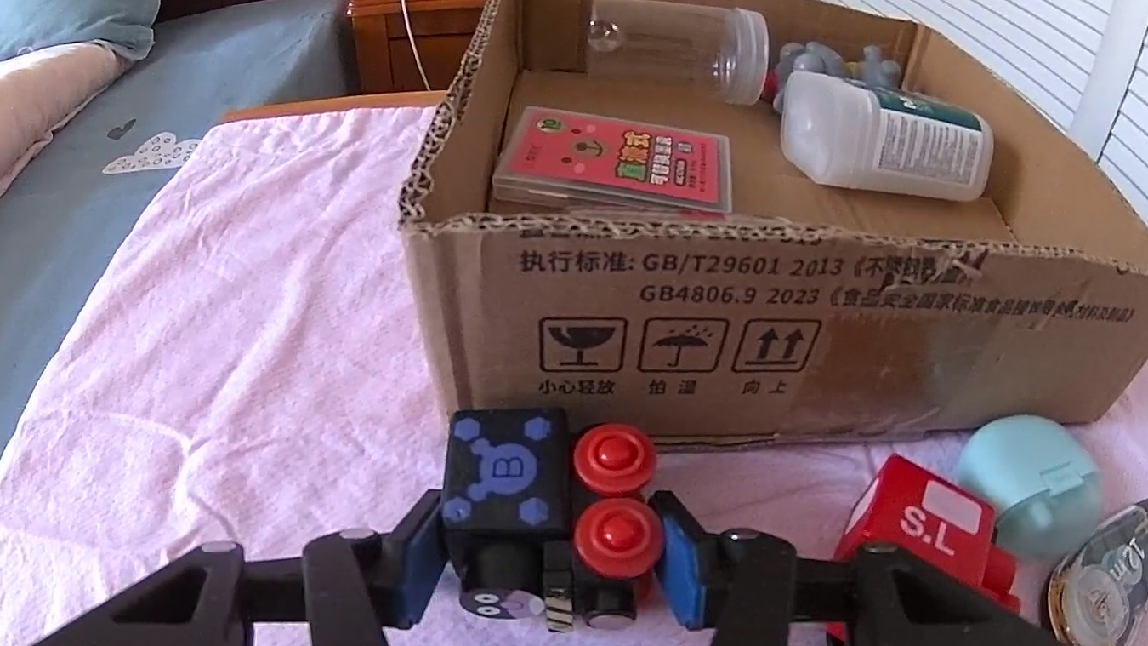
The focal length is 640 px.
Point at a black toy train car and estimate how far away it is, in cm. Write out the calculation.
Position in the image: (549, 526)
Edges: (444, 523), (657, 516)
Size in pixels = √((657 - 444)² + (523 - 516)²) = 213 px
Physical size ≈ 4.4 cm
Depth = focal length × physical size / size in pixels = 640 × 4.4 / 213 = 13.2 cm
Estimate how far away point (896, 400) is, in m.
0.165
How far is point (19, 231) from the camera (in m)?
0.410
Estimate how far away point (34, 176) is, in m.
0.473
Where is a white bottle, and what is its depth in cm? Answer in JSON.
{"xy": [847, 134], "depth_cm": 21.9}
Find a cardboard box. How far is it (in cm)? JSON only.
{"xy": [823, 311], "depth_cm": 14.0}
